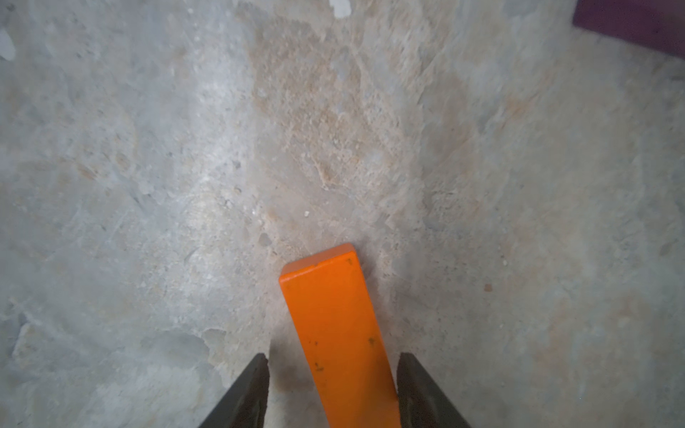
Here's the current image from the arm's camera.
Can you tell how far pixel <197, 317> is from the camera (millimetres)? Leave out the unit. 98
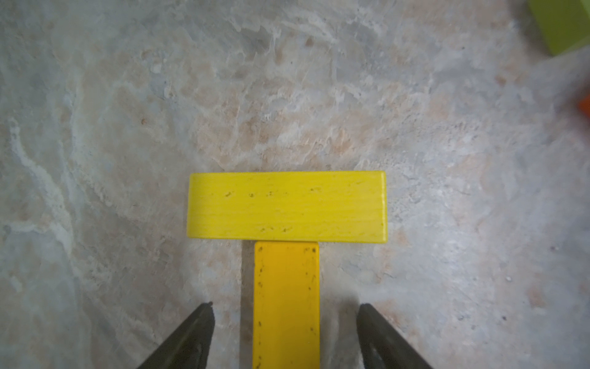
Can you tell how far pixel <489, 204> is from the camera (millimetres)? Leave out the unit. 90
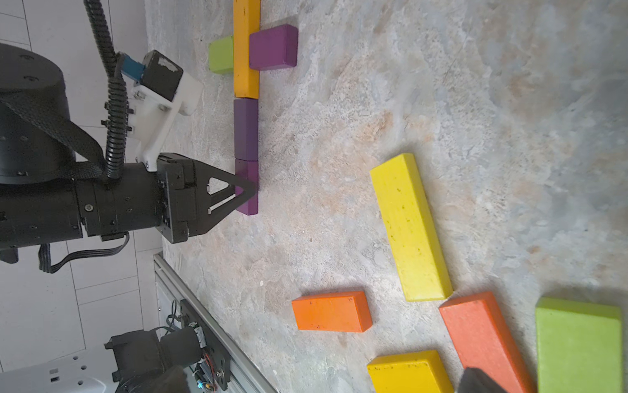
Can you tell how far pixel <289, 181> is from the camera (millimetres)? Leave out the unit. 295
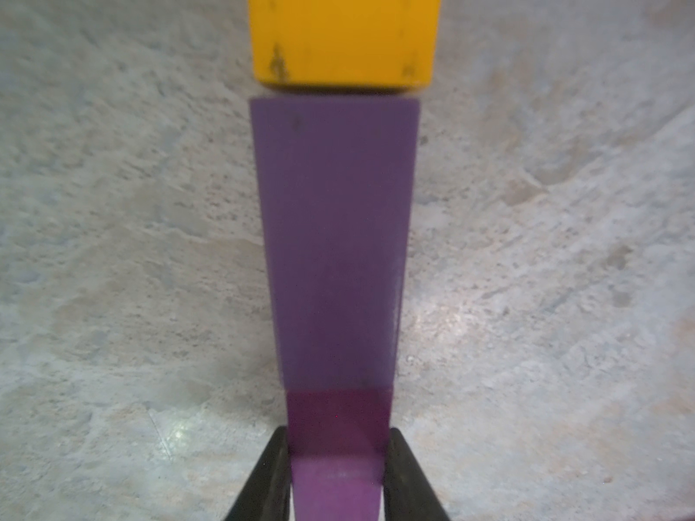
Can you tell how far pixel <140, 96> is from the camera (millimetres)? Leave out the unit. 59
